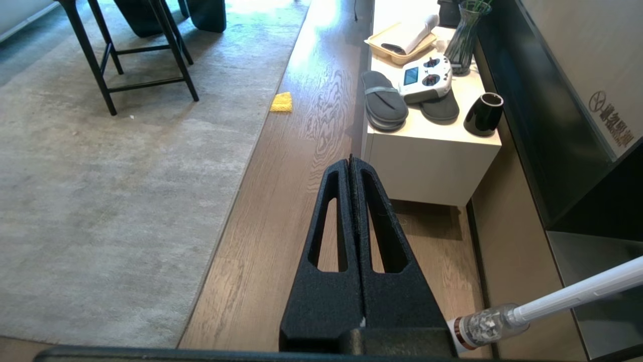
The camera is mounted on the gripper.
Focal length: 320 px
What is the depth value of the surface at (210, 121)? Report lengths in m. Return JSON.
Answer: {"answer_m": 1.56}
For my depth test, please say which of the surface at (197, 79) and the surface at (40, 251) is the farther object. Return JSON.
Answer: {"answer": "surface at (197, 79)"}
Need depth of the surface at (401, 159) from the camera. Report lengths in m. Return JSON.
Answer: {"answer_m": 0.99}
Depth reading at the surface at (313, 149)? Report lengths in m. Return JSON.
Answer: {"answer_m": 1.45}
